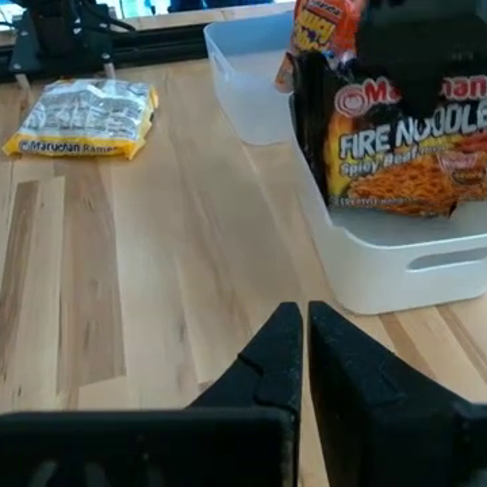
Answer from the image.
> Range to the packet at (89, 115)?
17.5 inches.
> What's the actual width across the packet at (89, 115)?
4.9 inches.
